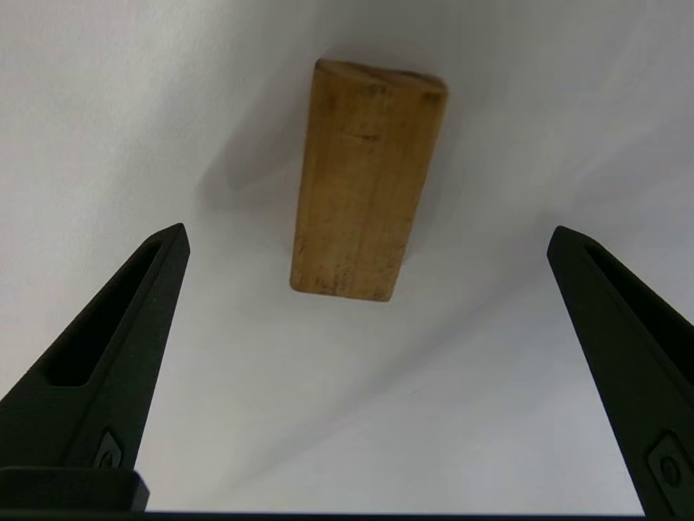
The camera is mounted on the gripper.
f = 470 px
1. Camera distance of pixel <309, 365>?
21.8 cm
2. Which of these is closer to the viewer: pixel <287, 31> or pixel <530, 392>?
pixel <287, 31>
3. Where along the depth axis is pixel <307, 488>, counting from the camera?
26.9 cm
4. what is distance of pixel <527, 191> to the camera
17.4 cm
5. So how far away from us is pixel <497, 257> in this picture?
18.9 cm
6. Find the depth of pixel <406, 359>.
21.8 cm
